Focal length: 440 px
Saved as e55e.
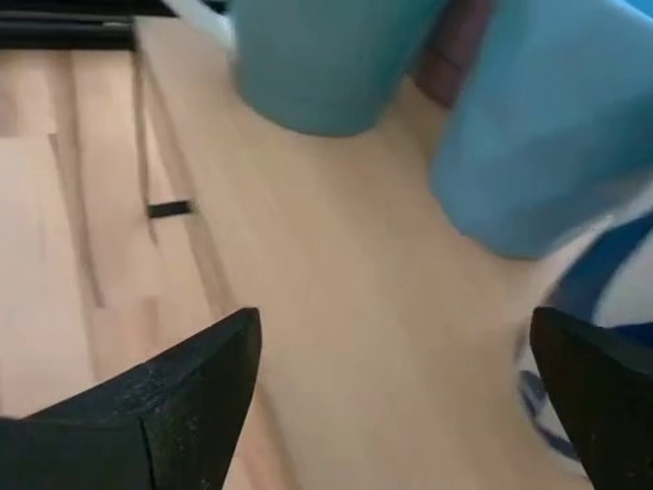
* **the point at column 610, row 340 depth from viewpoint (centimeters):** 8.1
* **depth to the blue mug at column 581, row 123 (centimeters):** 12.5
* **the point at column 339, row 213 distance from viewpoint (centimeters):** 17.0
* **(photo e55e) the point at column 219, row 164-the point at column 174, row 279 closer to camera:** point at column 219, row 164
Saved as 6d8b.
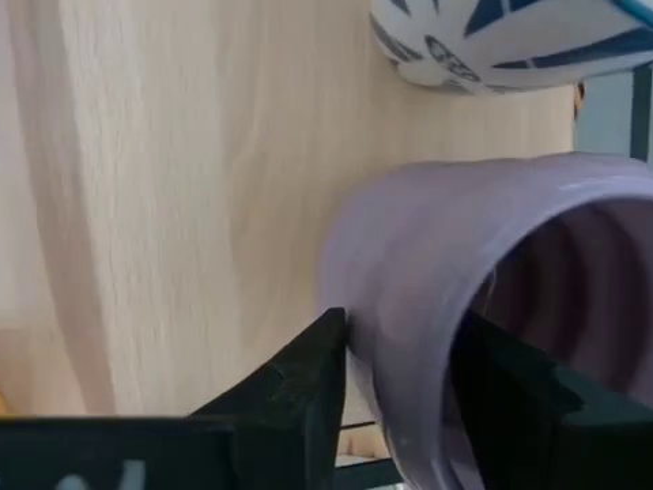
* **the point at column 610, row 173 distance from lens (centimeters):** 8.4
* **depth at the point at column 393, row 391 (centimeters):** 8.7
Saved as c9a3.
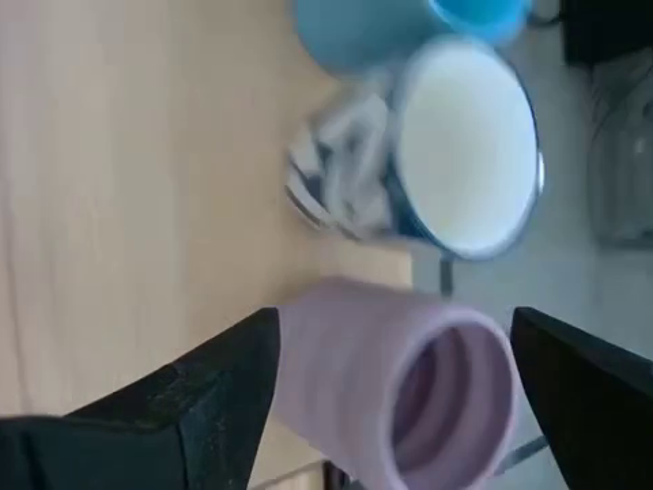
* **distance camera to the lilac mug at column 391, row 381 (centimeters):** 15.6
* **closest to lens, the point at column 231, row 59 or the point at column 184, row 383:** point at column 184, row 383
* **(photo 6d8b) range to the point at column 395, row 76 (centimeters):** 16.9
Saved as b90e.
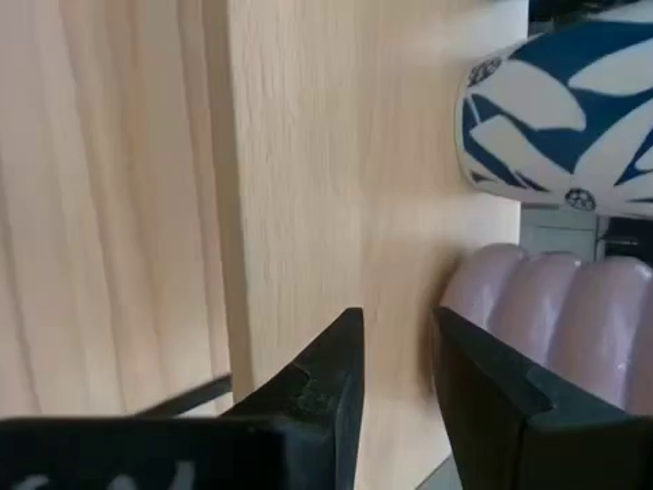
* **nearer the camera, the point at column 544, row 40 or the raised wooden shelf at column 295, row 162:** raised wooden shelf at column 295, row 162
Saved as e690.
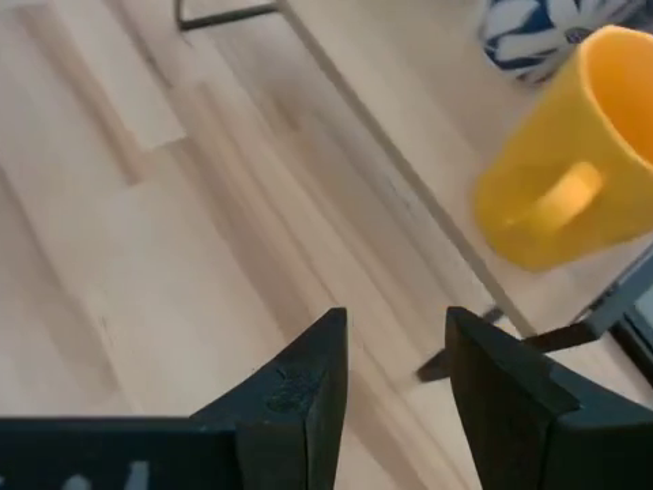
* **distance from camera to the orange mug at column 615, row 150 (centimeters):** 15.7
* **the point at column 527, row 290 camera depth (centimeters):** 23.2
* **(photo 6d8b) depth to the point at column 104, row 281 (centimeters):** 16.1
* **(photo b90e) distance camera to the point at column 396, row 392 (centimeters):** 17.9
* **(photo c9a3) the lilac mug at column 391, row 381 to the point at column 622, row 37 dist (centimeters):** 228.1
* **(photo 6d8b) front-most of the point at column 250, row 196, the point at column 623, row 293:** point at column 623, row 293
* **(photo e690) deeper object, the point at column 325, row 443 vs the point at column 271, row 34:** point at column 271, row 34
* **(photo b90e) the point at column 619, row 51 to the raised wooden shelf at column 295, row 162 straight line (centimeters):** 11.7
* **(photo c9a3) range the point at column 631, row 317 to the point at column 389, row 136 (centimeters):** 289.8
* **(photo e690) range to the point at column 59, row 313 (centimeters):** 31.1
